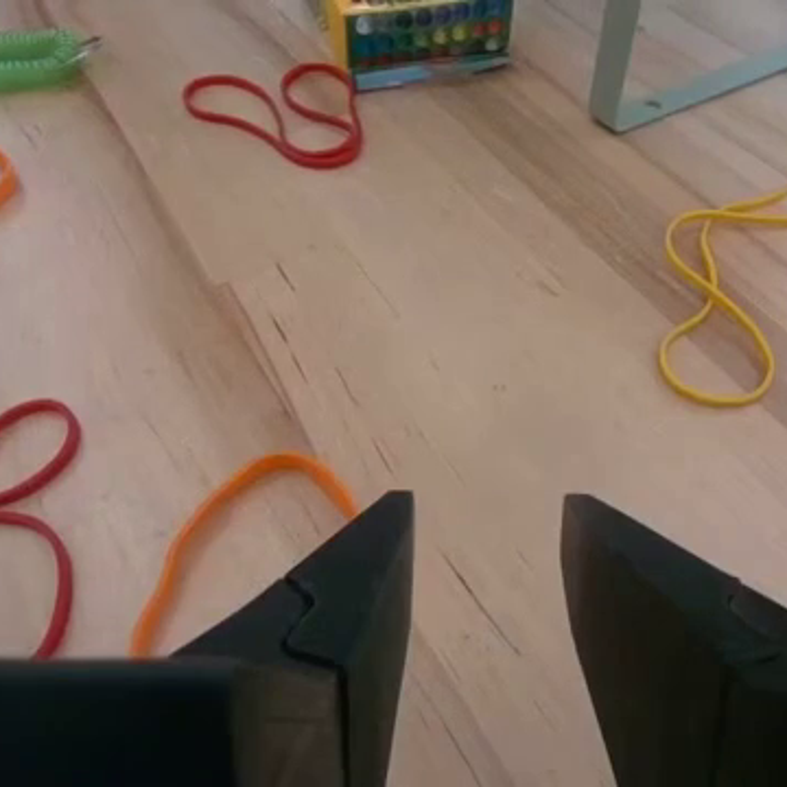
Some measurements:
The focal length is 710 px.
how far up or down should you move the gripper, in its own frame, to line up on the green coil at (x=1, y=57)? up 8.6 centimeters
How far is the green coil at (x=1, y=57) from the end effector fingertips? 31.2 centimeters
